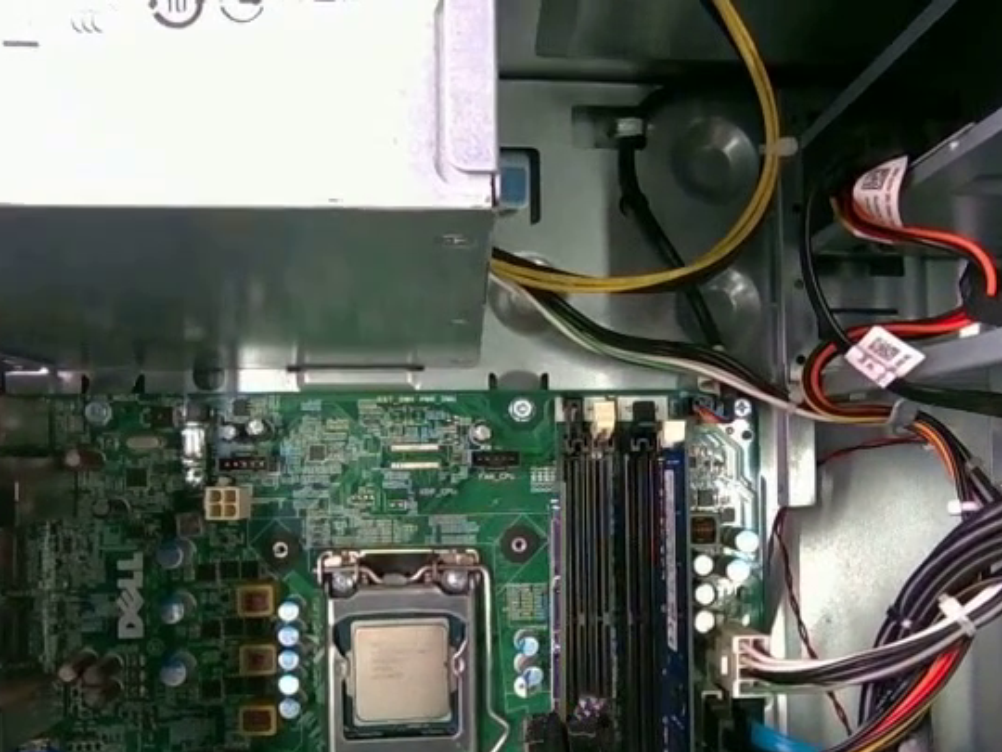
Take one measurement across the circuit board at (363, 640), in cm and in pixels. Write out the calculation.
Physical size: about 16.4 cm
Edges: (32, 644), (558, 638)
Size in the image = sqrt((558 - 32)^2 + (644 - 638)^2) = 526 px
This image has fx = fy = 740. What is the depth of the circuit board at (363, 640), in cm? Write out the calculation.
Distance from the camera = focal length * physical size / size in the image = 740 * 16.4 / 526 = 23.1 cm
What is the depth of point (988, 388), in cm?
18.8
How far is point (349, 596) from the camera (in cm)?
22.9
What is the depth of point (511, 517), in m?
0.237
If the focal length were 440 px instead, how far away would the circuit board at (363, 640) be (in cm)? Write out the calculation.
Distance from the camera = focal length * physical size / size in the image = 440 * 16.4 / 526 = 13.7 cm
